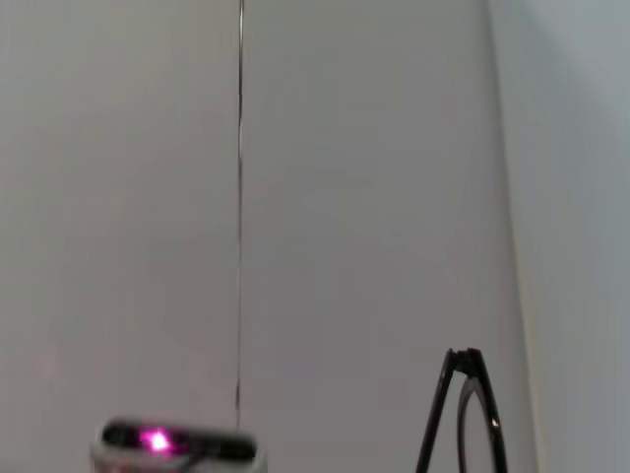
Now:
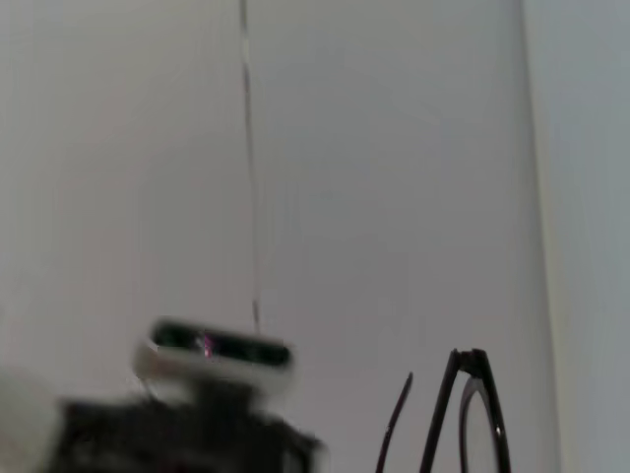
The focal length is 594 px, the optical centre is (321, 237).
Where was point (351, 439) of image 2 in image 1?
out of view
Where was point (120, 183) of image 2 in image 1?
[102, 285]
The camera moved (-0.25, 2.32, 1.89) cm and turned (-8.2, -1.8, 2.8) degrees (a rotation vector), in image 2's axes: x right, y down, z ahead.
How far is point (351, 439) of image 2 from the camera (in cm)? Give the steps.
Same point in image 1: out of view, so can't triangulate
Depth by eye ~ 59.5 cm
